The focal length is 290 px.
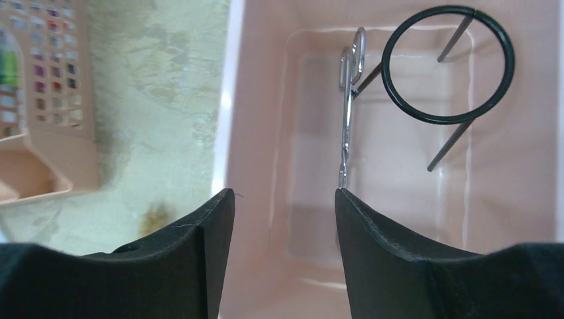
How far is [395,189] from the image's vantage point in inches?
12.12

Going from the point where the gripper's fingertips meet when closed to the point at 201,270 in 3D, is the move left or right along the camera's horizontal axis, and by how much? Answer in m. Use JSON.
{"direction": "left", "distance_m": 0.026}

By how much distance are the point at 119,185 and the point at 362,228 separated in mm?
377

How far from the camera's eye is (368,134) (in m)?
0.318

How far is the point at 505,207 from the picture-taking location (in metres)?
0.201

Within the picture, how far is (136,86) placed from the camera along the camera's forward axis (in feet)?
1.268

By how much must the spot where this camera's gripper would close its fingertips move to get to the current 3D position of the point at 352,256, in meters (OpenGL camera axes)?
(0.026, -0.020, 0.039)

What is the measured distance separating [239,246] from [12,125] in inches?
14.52

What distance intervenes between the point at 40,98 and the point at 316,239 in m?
0.355

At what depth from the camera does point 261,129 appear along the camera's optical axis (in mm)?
254

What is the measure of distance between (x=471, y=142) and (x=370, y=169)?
9.7 centimetres

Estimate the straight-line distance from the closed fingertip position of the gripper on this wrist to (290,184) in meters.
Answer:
0.181

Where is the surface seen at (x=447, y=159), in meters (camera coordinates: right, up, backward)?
(0.165, 0.005, -0.295)

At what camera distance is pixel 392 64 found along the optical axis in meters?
0.316

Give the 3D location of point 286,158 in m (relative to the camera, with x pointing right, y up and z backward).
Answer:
(-0.001, 0.007, -0.328)

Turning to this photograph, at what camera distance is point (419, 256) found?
64 mm

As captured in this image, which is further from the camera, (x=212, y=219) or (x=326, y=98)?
(x=326, y=98)

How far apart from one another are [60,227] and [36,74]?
0.203 m

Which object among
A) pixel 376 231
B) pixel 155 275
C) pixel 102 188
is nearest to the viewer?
pixel 155 275

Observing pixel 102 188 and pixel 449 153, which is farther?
pixel 102 188

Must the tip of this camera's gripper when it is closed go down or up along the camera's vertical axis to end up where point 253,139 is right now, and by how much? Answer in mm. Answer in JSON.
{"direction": "up", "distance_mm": 36}

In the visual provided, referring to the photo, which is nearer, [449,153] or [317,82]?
[449,153]

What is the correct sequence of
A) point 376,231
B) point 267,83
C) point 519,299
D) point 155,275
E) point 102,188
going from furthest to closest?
1. point 102,188
2. point 267,83
3. point 376,231
4. point 155,275
5. point 519,299

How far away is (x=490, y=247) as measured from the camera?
0.705 ft

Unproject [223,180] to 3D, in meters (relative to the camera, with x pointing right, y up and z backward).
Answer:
(-0.043, -0.011, -0.195)

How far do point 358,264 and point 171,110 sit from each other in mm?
340

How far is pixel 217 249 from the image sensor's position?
0.112 m
